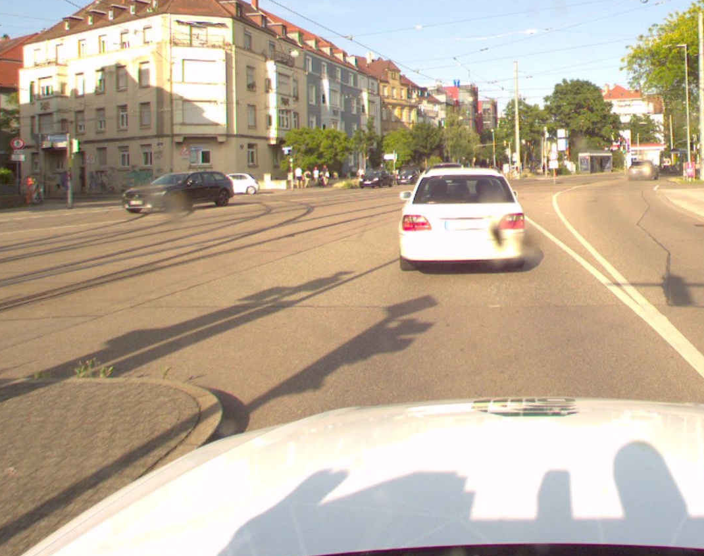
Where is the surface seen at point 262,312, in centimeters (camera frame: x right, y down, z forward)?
(-86, 31, 732)

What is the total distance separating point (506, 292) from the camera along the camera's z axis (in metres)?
7.69

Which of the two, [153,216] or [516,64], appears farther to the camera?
[516,64]

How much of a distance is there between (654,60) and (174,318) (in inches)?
1742

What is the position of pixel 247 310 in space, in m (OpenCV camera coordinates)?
(-1.02, 0.30, 7.50)

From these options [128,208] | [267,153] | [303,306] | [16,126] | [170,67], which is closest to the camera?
[303,306]

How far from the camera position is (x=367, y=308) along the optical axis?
7287 mm

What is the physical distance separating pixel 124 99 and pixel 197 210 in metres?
34.5

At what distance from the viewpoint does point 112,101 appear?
58.8 meters

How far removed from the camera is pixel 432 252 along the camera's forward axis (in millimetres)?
8023

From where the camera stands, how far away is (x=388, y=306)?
7510 mm

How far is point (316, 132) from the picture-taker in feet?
206

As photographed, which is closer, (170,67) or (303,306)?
(303,306)

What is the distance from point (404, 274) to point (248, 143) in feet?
168

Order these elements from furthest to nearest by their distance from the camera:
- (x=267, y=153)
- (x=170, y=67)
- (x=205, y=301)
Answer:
(x=267, y=153) > (x=170, y=67) > (x=205, y=301)

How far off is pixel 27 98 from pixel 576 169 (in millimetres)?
56676

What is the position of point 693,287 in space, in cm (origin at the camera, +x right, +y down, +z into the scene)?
(407, 20, 712)

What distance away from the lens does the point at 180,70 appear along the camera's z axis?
176 ft

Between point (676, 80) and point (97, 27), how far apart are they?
49.9 metres

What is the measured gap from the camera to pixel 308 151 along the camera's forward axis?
2480 inches

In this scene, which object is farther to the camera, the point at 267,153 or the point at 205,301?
the point at 267,153

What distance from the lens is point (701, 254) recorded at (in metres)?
9.48

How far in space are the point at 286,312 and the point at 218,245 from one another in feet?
25.1
